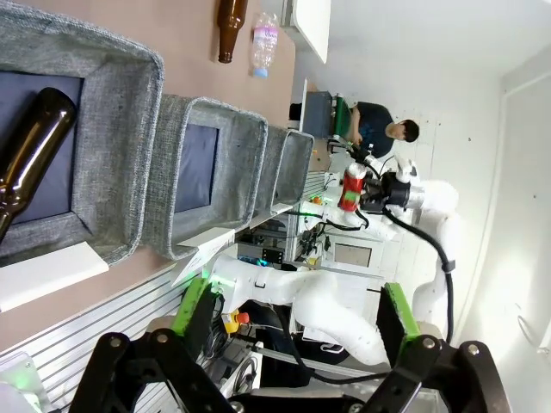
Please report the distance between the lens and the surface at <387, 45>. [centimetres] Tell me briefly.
The depth is 267 centimetres.
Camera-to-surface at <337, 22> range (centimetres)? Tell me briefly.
It's roughly 254 centimetres from the lens.
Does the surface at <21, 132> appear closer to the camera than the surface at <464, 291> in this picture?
Yep
